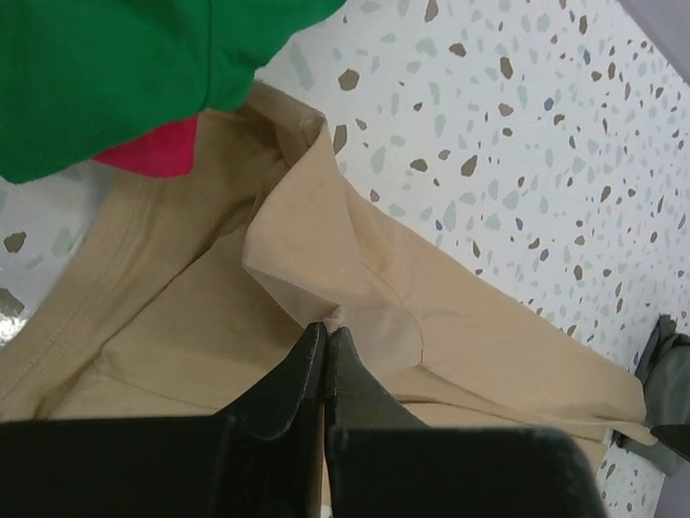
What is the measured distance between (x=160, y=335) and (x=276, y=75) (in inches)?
7.49

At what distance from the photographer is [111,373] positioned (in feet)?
0.849

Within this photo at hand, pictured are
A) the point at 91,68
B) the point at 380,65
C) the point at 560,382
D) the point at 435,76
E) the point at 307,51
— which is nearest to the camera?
the point at 91,68

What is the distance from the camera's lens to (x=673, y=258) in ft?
1.999

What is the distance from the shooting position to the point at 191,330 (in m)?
0.279

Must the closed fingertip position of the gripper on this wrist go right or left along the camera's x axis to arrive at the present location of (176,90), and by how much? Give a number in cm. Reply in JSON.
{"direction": "left", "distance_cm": 5.2}

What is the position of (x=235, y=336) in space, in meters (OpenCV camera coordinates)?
(-0.081, 0.051, 0.291)

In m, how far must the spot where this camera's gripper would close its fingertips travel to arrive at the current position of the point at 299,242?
0.089

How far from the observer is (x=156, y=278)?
265 millimetres

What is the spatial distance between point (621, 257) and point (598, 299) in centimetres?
6.7

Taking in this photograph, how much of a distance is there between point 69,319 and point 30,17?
0.175 metres

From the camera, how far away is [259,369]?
304mm

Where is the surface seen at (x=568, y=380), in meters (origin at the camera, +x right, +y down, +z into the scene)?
(0.252, 0.137, 0.485)

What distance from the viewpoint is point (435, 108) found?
35.7 cm

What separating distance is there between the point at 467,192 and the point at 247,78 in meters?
0.271

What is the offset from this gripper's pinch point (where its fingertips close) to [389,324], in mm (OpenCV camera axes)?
(35, 20, 157)

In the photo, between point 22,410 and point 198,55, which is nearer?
point 198,55

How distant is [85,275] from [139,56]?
0.516 feet

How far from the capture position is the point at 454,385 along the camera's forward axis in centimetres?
40.2

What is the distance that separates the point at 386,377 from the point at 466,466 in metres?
0.340

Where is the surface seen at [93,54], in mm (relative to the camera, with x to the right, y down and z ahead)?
(-83, -67, 133)

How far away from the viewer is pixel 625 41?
1.585 feet

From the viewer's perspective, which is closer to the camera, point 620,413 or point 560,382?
point 560,382

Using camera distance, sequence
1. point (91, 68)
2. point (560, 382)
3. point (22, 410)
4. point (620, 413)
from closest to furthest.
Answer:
point (91, 68) → point (22, 410) → point (560, 382) → point (620, 413)

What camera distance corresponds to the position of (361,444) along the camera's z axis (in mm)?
33

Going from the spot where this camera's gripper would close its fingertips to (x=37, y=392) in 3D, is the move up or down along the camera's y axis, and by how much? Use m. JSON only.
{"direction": "down", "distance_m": 0.051}
